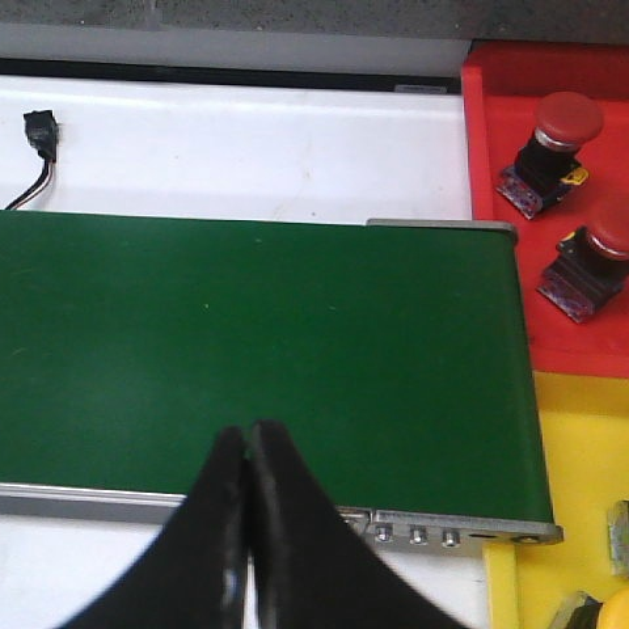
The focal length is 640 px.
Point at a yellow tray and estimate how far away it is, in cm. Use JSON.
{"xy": [606, 425], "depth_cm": 35.3}
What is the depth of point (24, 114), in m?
0.468
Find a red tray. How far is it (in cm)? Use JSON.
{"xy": [623, 343], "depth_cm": 37.5}
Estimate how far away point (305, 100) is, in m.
0.484
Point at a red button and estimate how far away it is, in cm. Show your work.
Pixel: (570, 118)
Endpoints: (536, 118), (603, 118)
Apparent span = 603 − 536 = 67 px
Physical span ≈ 3.6 cm
Depth = focal length × physical span / apparent span = 640 × 3.6 / 67 = 34.4 cm
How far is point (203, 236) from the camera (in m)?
0.344
